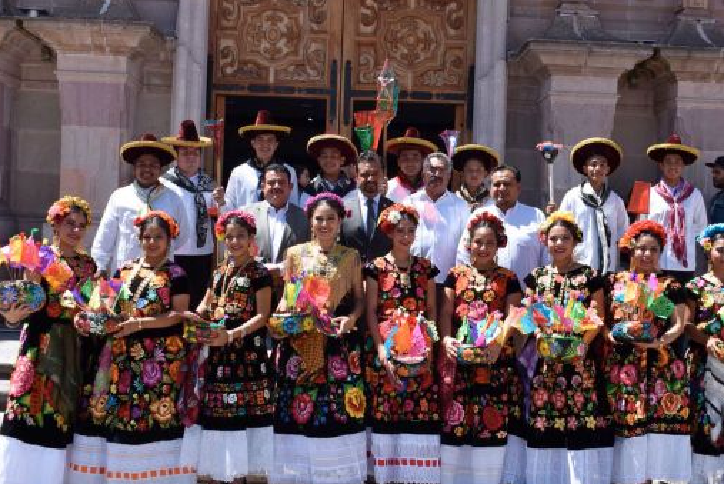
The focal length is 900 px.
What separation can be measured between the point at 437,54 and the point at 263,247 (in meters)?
4.47

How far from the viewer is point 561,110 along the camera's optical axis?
847 cm

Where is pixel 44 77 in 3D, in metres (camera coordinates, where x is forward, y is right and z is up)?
(9.02, -3.16, 1.64)

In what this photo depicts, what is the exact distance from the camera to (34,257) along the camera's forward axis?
4817 millimetres

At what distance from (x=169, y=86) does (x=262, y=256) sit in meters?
3.89

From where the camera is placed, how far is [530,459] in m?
4.96

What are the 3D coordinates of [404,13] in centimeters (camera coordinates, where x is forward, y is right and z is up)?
(944, 45, 240)

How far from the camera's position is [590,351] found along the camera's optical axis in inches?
198

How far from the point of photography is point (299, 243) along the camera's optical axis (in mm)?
5728

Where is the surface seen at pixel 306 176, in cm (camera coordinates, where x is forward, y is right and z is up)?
(707, -44, 52)

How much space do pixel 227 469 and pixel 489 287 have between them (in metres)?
1.75

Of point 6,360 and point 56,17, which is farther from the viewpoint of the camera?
point 56,17

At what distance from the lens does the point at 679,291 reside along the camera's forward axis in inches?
197

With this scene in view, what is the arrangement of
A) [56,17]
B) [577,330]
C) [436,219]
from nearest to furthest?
[577,330] → [436,219] → [56,17]

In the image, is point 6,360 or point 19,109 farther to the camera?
point 19,109

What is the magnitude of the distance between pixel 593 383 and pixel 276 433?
5.87 ft

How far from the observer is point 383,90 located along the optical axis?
662 centimetres

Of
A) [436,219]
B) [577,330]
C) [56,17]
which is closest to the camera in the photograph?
[577,330]

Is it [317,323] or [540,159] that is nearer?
[317,323]

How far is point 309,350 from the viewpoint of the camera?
491 cm

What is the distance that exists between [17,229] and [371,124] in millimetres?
4393

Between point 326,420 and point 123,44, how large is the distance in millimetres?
4833

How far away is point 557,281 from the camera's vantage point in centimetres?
502
